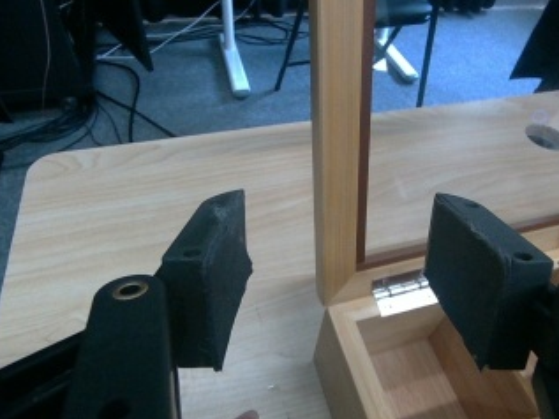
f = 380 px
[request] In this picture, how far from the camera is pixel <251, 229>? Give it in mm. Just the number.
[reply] 328
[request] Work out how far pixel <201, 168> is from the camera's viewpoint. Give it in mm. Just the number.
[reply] 376
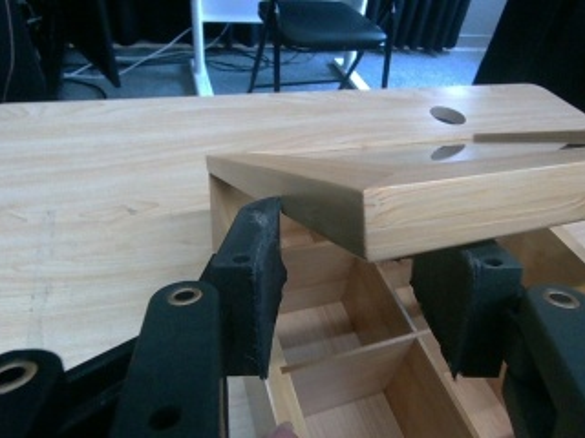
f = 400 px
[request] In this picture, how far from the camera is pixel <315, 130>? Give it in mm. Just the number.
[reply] 471
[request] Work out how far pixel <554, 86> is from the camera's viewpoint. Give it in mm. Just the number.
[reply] 1379
